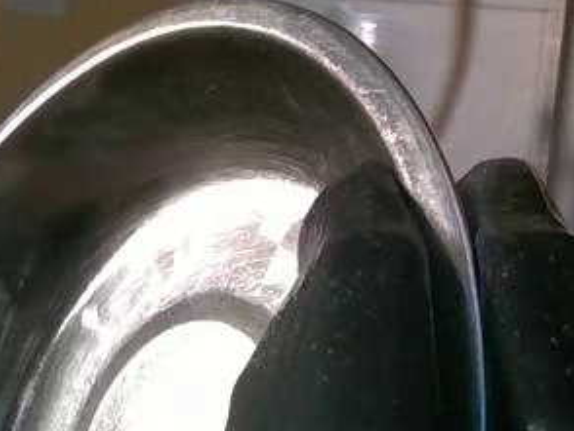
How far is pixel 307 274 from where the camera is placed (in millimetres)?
74

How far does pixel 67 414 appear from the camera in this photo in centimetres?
18.3

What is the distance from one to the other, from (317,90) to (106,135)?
6.8cm

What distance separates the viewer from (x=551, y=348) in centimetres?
6.3

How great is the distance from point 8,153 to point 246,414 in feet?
0.426

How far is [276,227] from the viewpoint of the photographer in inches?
6.13

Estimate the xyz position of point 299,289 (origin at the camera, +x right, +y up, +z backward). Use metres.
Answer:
(0.001, -0.007, -0.072)

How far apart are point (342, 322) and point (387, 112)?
4.0cm

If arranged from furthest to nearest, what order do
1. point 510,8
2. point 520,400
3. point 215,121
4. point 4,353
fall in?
point 510,8
point 4,353
point 215,121
point 520,400

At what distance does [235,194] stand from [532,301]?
0.340 feet

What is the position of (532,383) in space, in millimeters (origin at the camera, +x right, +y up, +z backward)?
(19, -13, -62)

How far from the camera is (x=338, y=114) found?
0.117 meters

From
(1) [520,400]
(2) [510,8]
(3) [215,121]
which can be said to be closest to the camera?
(1) [520,400]

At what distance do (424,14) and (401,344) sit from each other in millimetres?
465

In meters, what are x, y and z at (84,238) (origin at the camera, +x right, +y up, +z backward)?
(-0.047, -0.005, -0.189)

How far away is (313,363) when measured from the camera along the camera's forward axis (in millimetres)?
62

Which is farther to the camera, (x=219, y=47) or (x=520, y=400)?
(x=219, y=47)

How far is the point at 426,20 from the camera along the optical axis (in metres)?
0.497

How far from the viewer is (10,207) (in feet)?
0.601

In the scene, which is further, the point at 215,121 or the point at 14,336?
the point at 14,336

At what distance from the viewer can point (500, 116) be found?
469 mm

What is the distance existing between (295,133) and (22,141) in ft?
0.216
